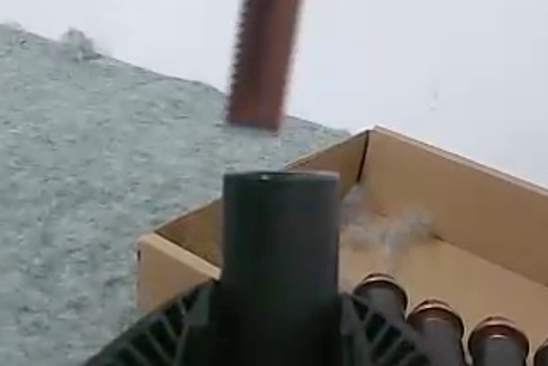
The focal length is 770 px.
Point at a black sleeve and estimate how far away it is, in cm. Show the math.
Pixel: (280, 252)
Edges: (219, 290), (338, 290)
Size in the image = 338 - 219 = 119 px
Actual size ≈ 2.0 cm
Distance from the camera = focal length · actual size / size in the image = 770 · 2.0 / 119 = 12.9 cm
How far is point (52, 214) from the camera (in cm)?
34.6
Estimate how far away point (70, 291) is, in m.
0.292
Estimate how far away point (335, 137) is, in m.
0.519
